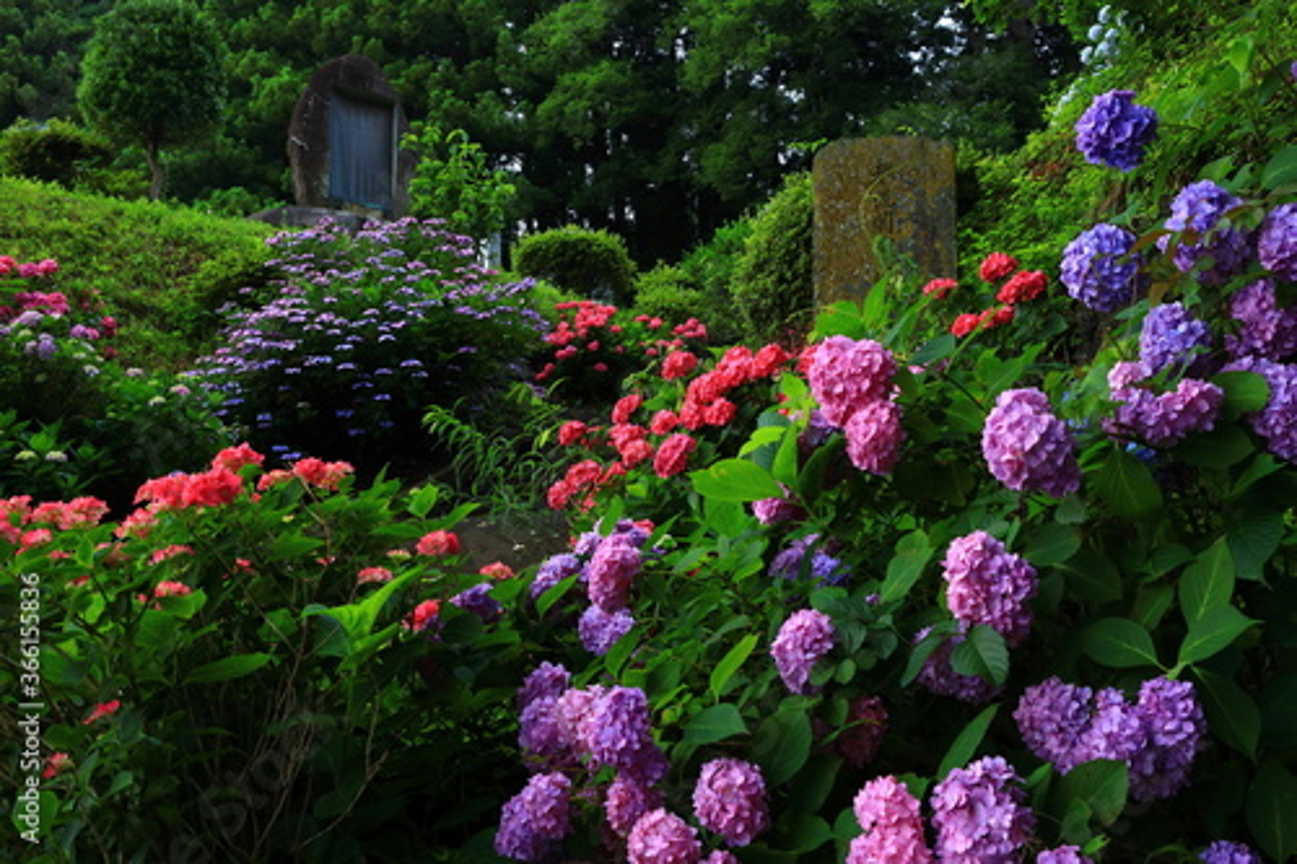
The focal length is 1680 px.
If you measured straight from the lavender hydrangea bloom @ (1166, 738) to the magenta hydrangea bloom @ (989, 587) with a ruler, what would you get? Give it in m. Reply in plain English.
=> My estimate is 0.34 metres.
What's the distance from my viewpoint to the magenta hydrangea bloom @ (989, 587)? Give it in m. Reply in plain English.
=> Approximately 2.60 metres.
distance from pixel (1023, 426) to pixel (136, 665)? Give it in m. Reply in plain English.
=> Straight line: 1.52 metres.
Straight-line distance, pixel (1181, 330) to pixel (704, 634)? Give it in m. Reply in plain English.
=> Best guess: 1.00 metres.
